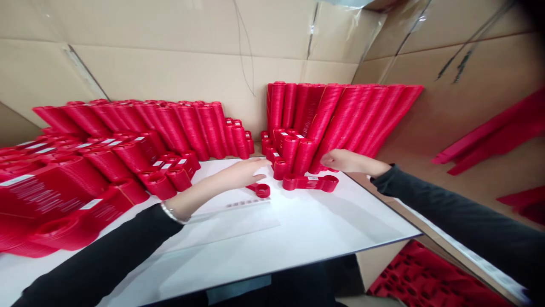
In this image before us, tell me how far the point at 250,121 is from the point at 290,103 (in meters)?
0.240

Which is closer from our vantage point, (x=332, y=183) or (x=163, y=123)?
(x=332, y=183)

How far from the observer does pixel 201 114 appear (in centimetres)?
42.4

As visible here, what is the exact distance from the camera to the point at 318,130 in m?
0.375

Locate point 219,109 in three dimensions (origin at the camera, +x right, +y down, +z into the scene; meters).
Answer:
(-0.154, -0.186, 0.436)

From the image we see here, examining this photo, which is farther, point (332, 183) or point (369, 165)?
point (332, 183)

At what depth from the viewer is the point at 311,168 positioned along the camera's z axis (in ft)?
1.527

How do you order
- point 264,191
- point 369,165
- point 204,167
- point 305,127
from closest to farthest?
point 369,165 → point 264,191 → point 305,127 → point 204,167

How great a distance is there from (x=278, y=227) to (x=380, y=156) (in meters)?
0.489

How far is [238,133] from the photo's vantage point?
1.504 feet

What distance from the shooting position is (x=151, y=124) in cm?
42.9

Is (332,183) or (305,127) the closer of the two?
(332,183)

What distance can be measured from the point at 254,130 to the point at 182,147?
1.090ft

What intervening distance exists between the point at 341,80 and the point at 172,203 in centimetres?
77.6

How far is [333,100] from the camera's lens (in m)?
0.324

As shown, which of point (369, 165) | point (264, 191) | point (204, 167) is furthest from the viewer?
point (204, 167)

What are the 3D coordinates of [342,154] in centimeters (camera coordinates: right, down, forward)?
(15.7, 0.6, 27.8)

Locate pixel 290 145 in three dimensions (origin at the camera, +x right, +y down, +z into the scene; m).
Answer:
(0.070, -0.027, 0.387)

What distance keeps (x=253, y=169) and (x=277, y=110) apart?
32.7 cm

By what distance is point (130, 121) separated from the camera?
382 millimetres

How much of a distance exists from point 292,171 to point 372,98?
1.091ft

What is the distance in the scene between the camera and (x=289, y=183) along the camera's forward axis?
0.384 m

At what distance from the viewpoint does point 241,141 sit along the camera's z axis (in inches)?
19.01
